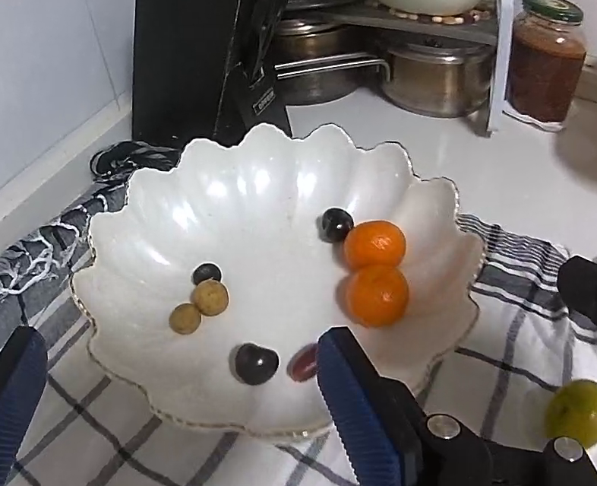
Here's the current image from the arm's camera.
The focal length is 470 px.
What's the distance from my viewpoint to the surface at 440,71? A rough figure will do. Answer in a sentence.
Seen from the camera, the surface at 440,71 lies at a depth of 20 inches.
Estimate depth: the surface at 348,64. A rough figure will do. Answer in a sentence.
Along the camera's viewing axis, the surface at 348,64 is 20 inches out.
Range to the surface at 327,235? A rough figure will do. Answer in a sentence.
Measured from the camera, the surface at 327,235 is 15 inches away.
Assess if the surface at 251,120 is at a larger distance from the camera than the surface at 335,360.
yep
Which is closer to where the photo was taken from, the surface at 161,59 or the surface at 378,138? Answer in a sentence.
Of the surface at 161,59 and the surface at 378,138, the one in front from the camera's view is the surface at 161,59.
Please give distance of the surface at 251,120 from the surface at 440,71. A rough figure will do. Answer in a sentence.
As the crow flies, the surface at 251,120 to the surface at 440,71 is 9 inches.
